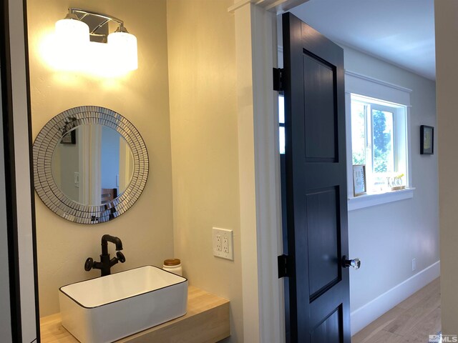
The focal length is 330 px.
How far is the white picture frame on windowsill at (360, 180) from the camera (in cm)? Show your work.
Edge pixels: (359, 164), (360, 195)
Real span ≈ 27.3 cm
Span in pixels = √((360 - 359)² + (195 - 164)²) = 31 px
Depth = focal length · real span / span in pixels = 330 · 27.3 / 31 = 290.6 cm
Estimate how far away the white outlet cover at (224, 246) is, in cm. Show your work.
Edge pixels: (223, 228), (223, 258)
Real span ≈ 12.9 cm
Span in pixels = 258 - 228 = 30 px
Depth = focal length · real span / span in pixels = 330 · 12.9 / 30 = 141.9 cm
